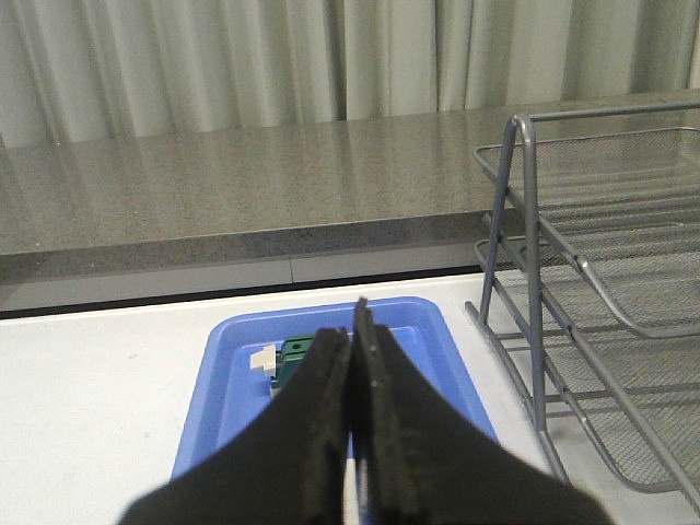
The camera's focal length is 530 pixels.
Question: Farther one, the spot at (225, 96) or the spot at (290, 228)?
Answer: Of the spot at (225, 96) and the spot at (290, 228), the one with the larger depth is the spot at (225, 96).

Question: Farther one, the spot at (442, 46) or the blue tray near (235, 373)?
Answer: Of the spot at (442, 46) and the blue tray near (235, 373), the one with the larger depth is the spot at (442, 46).

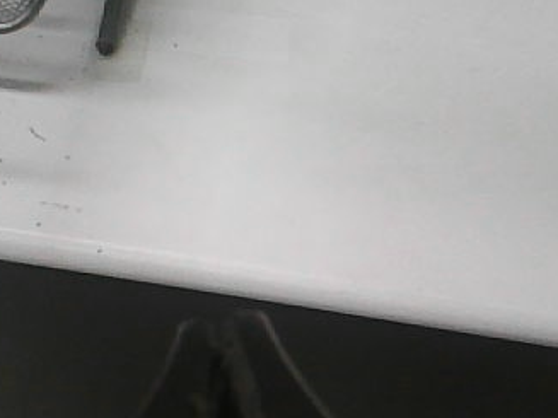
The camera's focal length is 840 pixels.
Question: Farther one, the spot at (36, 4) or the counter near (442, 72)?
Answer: Of the spot at (36, 4) and the counter near (442, 72), the one with the larger depth is the counter near (442, 72).

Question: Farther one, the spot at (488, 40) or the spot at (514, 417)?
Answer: Of the spot at (488, 40) and the spot at (514, 417), the one with the larger depth is the spot at (514, 417).

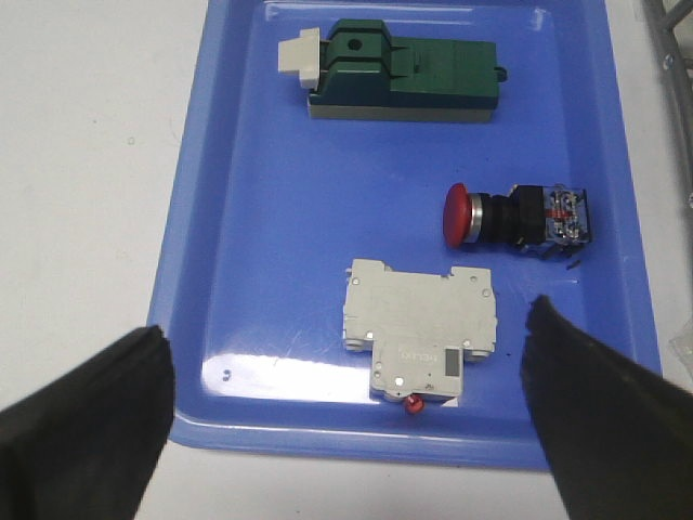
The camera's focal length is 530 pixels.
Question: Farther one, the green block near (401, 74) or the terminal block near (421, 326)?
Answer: Of the green block near (401, 74) and the terminal block near (421, 326), the one with the larger depth is the green block.

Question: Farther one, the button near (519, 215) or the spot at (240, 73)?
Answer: Of the button near (519, 215) and the spot at (240, 73), the one with the larger depth is the spot at (240, 73).

